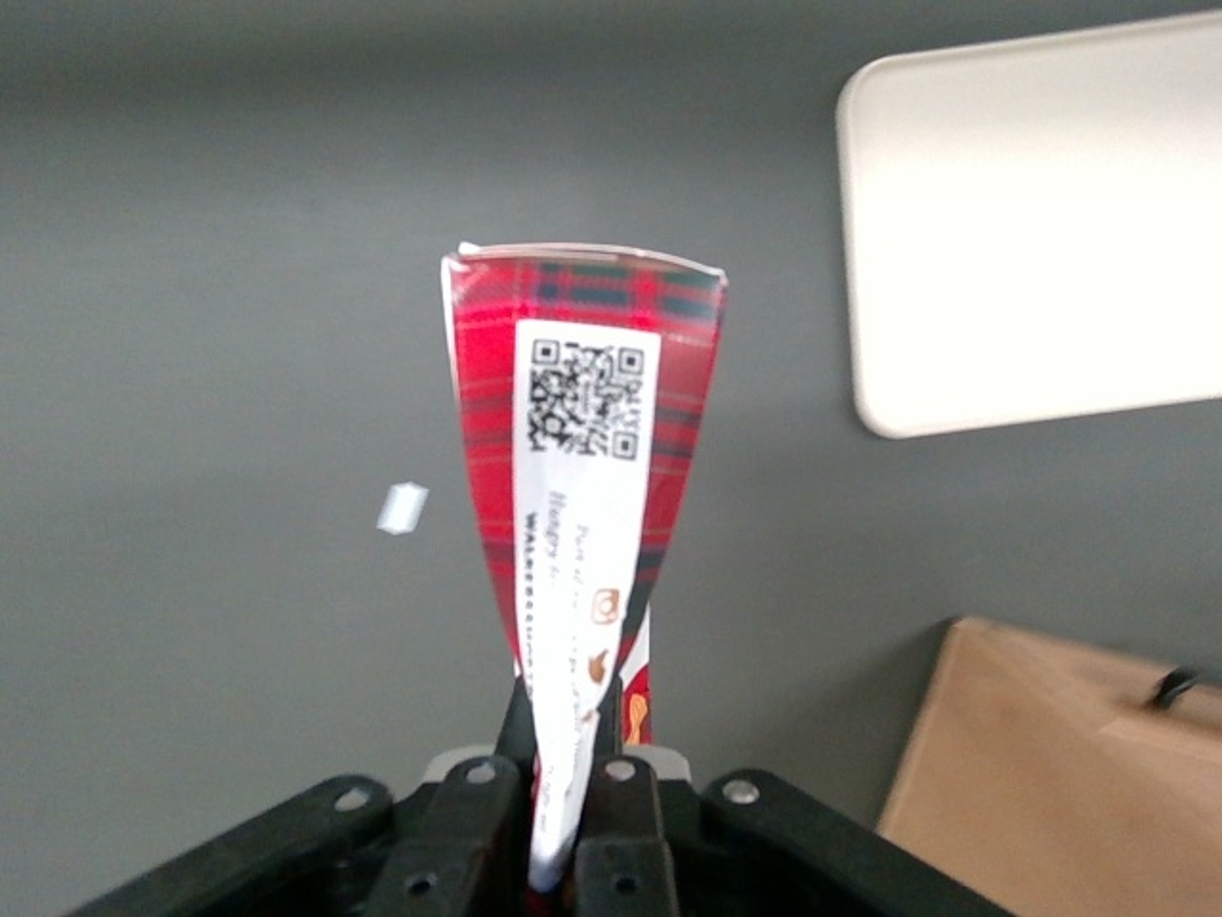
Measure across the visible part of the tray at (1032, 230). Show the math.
True size ~ 27.1 cm
Edges: (1016, 40), (1064, 417)
Apparent size = sqrt((1064 - 1016)**2 + (417 - 40)**2) = 380 px
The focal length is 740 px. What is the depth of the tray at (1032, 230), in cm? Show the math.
Depth = focal length * true size / apparent size = 740 * 27.1 / 380 = 52.8 cm
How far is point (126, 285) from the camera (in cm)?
53.4
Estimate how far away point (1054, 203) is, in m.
0.533
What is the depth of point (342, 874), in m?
0.105
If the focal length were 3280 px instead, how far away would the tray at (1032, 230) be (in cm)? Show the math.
Depth = focal length * true size / apparent size = 3280 * 27.1 / 380 = 233.9 cm
